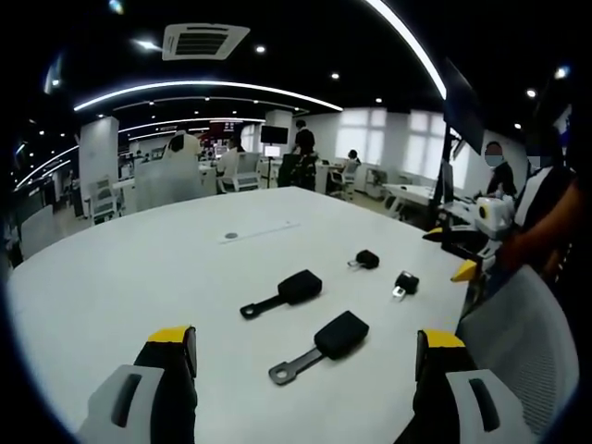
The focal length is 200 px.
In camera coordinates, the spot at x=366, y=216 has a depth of eighty-five centimetres.
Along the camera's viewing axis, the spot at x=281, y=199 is one hundred two centimetres out.
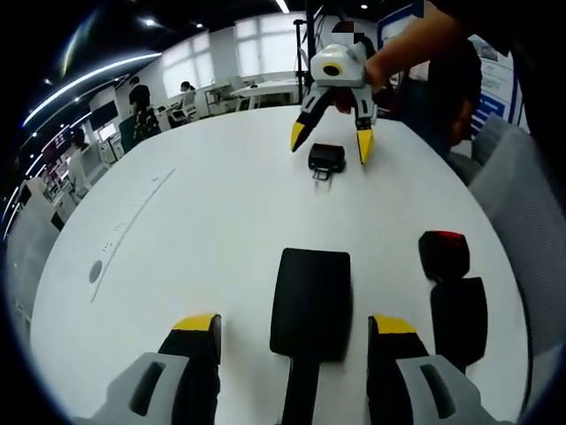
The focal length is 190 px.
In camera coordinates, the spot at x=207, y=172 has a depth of twenty-nine centimetres.
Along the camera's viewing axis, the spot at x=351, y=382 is nine centimetres out.
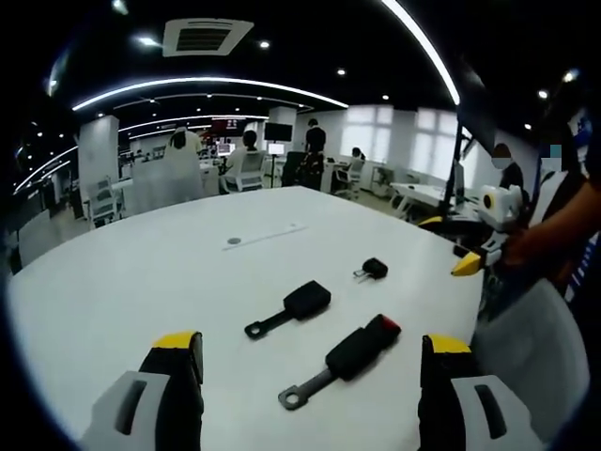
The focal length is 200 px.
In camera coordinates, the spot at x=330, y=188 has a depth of four hundred eight centimetres.
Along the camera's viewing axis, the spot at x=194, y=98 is three hundred sixty-two centimetres out.
